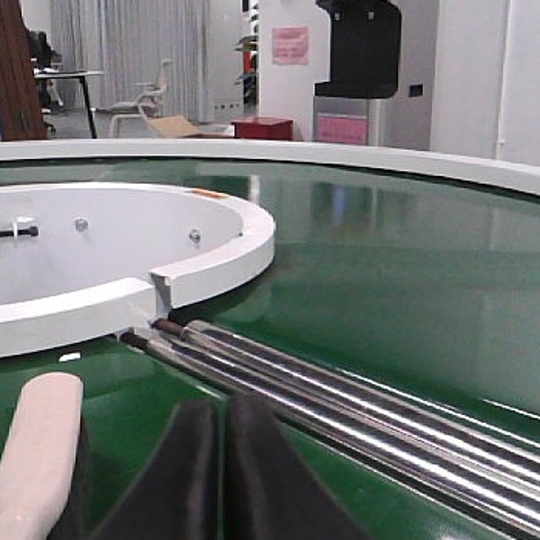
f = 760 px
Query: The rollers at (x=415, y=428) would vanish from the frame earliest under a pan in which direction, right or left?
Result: Left
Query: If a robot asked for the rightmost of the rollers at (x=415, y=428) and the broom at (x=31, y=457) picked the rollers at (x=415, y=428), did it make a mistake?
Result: No
